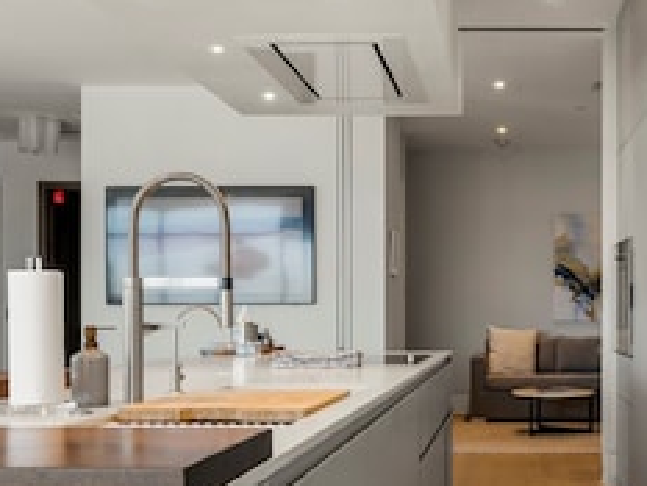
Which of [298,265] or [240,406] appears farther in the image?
[298,265]

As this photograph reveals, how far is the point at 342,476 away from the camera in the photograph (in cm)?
185

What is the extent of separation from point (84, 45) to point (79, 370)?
5015mm

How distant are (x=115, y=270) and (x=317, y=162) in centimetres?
182

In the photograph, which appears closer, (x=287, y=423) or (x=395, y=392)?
(x=287, y=423)

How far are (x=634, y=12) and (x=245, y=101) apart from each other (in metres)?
2.15

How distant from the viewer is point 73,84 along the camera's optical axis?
309 inches

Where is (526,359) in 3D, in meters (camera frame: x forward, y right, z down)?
(9.25, 2.04, 1.17)

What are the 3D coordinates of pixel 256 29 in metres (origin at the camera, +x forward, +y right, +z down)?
(3.87, -0.23, -0.82)

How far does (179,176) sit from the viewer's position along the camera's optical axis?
8.00 ft

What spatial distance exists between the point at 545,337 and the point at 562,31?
4.01 m

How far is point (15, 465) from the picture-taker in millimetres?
1057

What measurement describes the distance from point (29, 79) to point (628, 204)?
4.76 m

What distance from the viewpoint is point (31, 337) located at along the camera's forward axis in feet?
5.94

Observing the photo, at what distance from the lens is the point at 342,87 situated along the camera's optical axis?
16.1 ft

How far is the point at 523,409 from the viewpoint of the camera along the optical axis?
9.29 meters

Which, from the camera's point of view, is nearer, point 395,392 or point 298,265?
point 395,392

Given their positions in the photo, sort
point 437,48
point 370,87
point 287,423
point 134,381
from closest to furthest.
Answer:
point 287,423 → point 134,381 → point 437,48 → point 370,87

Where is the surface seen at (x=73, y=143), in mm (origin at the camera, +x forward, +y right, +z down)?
(10199, -2376, -948)

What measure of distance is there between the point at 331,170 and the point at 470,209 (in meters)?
3.54

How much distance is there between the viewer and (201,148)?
7.79 metres

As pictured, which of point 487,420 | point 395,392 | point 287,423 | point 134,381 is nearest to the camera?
point 287,423

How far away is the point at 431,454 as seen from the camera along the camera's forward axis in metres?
3.98
